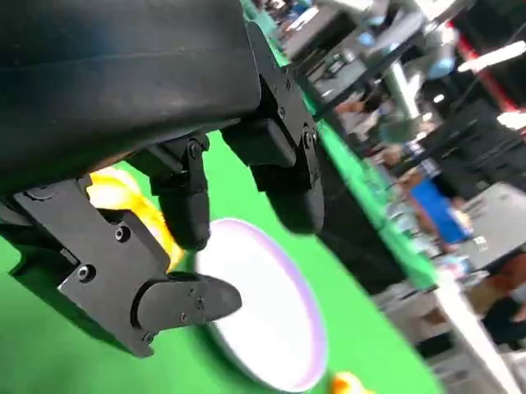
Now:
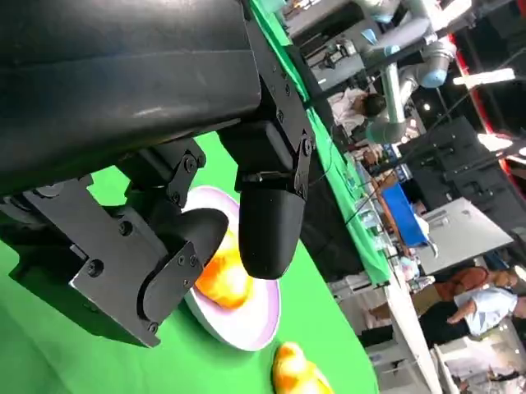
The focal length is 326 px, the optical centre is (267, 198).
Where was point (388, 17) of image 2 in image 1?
[380, 18]
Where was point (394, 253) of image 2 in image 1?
[437, 252]
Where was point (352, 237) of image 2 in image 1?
[387, 244]
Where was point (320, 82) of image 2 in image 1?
[324, 95]
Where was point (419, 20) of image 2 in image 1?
[412, 15]
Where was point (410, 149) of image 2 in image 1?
[431, 143]
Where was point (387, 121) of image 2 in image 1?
[400, 119]
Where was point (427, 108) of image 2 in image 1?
[441, 98]
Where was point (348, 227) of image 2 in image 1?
[381, 234]
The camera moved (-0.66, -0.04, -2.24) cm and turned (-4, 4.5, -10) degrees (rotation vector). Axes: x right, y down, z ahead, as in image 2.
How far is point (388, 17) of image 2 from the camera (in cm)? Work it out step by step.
In image 1: (380, 18)
Lens distortion: small
Corrected for the turn = (380, 18) rotated by (4, -4.5, 10) degrees = (387, 14)
Shift in y = 14 - 17 = -3 px, too small to triangulate
Depth by eye ≈ 169.1 cm
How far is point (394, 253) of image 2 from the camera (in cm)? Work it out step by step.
In image 1: (437, 252)
Lens distortion: small
Corrected for the turn = (437, 252) rotated by (4, -4.5, 10) degrees = (395, 253)
Shift in x = 395 - 394 = 1 px, too small to triangulate
Depth by eye ≈ 120.4 cm
